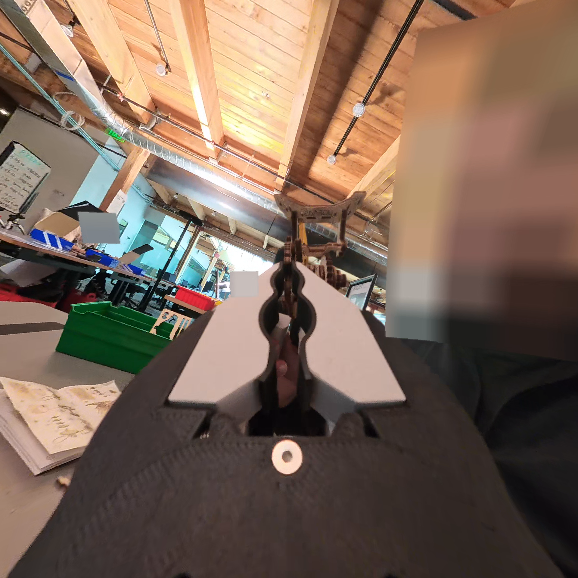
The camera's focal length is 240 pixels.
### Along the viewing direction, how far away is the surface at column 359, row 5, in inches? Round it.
75in.

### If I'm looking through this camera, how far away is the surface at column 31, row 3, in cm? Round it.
228cm.

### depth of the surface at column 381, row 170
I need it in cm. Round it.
292cm.

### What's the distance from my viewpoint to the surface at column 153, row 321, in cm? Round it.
74cm.

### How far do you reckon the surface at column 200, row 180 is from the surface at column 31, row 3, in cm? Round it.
246cm.

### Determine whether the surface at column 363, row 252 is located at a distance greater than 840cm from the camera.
No.

